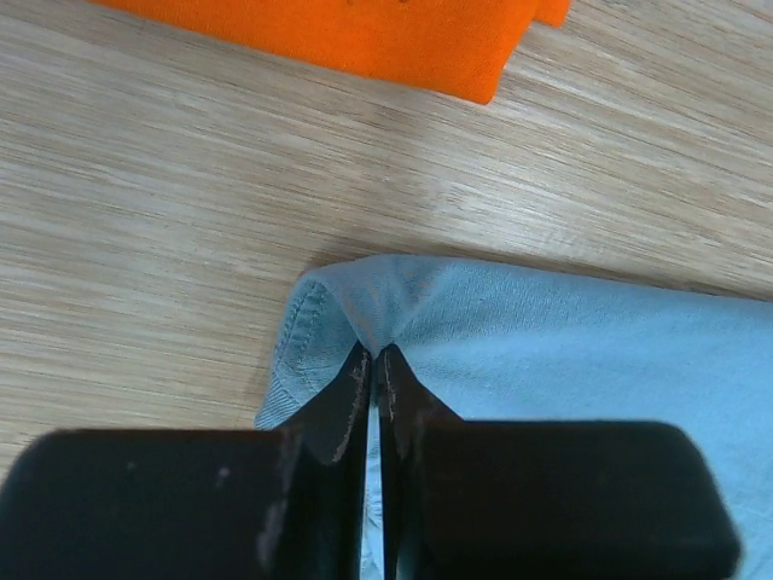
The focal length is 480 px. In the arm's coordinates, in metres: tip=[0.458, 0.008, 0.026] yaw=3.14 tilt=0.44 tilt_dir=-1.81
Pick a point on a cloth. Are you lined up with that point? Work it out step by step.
Cloth: pixel (505, 341)
Spot straight below the gripper: (374, 335)
Error right in the picture ≈ 0.044 m
Error up in the picture ≈ -0.002 m
Picture right, in the arm's axes = (cos(yaw), sin(yaw)) = (cos(3.14), sin(3.14)) = (-1.000, 0.002)
Picture up, in the arm's axes = (-sin(yaw), cos(yaw)) = (-0.002, -1.000)
Move = error right × picture right + error up × picture up = 0.044 × (-1.000, 0.002) + (-0.002) × (-0.002, -1.000) = (-0.044, 0.002) m
Goal = tip + move = (0.458, 0.008) + (-0.044, 0.002) = (0.414, 0.010) m
Length of the move = √((-0.044)² + 0.002²) = 0.044 m
Lined up (within 0.02 m)? 0.044 ≥ 0.02, so no
